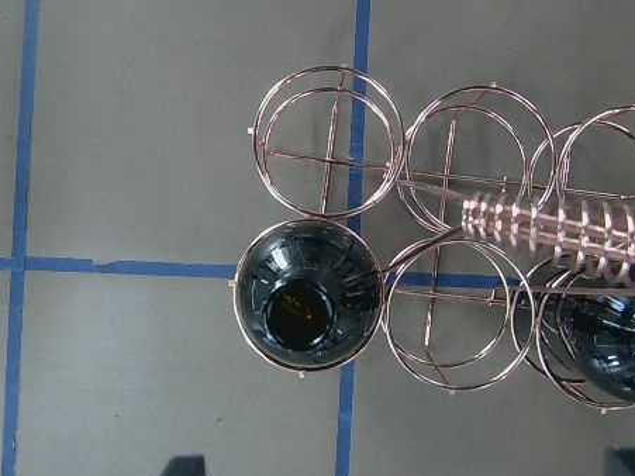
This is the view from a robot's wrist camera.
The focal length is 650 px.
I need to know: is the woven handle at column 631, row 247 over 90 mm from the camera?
yes
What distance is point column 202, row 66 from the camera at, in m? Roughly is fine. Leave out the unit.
0.48
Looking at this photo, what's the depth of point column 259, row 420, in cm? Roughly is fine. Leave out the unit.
49
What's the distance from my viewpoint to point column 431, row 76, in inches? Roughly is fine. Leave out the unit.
19
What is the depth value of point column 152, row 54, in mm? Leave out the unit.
482
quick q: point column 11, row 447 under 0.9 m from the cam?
yes
